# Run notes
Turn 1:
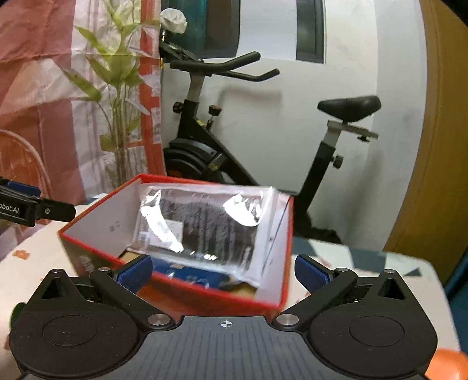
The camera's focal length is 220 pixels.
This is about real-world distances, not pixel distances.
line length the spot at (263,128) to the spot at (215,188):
77.4 centimeters
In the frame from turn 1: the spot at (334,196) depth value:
105.1 centimeters
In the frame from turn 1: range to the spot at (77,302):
6.0 centimeters
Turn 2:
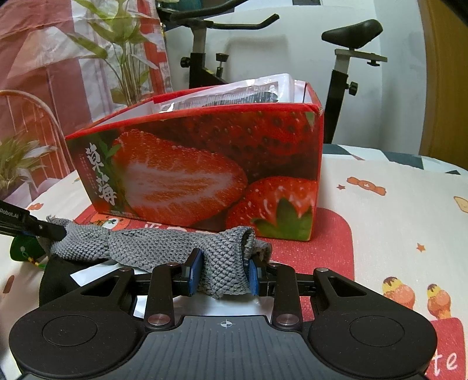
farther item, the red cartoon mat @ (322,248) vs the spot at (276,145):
the red cartoon mat @ (322,248)
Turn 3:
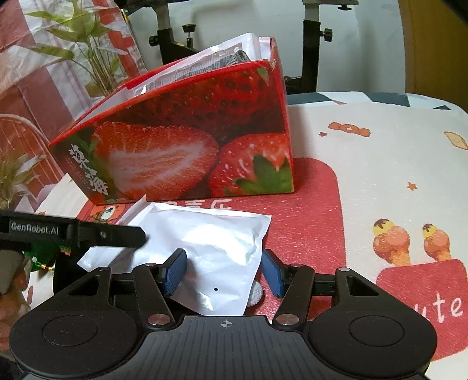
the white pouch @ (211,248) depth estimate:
16.5 centimeters
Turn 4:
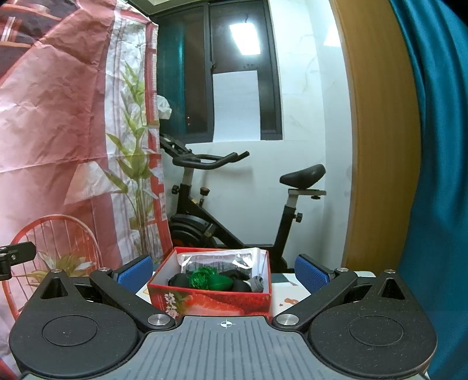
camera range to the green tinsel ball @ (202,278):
56.4 centimeters
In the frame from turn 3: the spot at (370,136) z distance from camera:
22.5 centimeters
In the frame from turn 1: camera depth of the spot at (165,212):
37.9 centimeters
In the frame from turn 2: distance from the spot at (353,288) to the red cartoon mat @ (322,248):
12.0 centimeters
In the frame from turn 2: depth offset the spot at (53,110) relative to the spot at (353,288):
31.2 centimeters
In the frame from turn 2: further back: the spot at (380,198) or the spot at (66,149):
the spot at (66,149)
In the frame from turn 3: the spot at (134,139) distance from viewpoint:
19.0 centimeters
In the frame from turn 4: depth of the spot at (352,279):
8.1 centimeters
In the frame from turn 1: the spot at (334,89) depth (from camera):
82.4 centimeters
